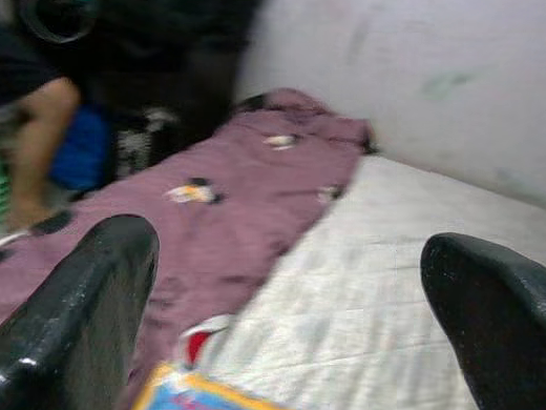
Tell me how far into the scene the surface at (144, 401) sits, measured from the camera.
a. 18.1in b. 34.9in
a.

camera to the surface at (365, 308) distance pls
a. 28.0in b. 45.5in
a.

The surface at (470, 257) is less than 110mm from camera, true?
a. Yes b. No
a.

